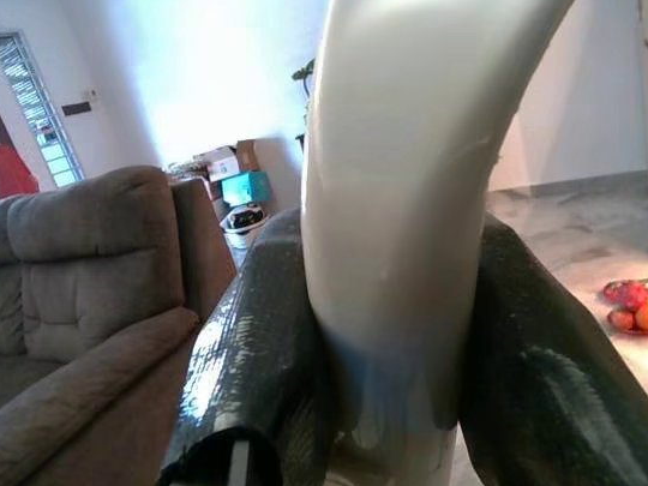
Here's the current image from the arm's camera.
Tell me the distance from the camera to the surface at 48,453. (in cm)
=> 92.1
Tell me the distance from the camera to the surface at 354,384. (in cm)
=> 6.4
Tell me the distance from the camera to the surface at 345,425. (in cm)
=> 6.8
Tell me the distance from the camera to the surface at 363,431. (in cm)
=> 6.8
